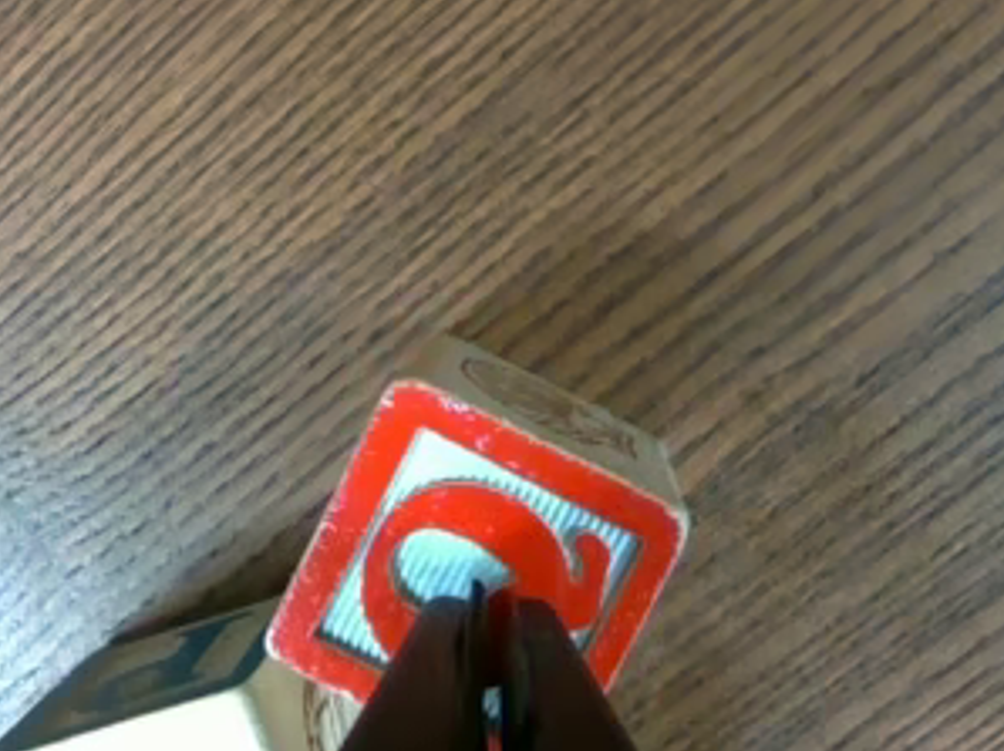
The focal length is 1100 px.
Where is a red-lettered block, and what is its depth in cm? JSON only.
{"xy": [507, 490], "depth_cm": 9.6}
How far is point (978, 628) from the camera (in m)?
0.12
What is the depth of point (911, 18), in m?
0.12
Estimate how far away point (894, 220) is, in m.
0.12
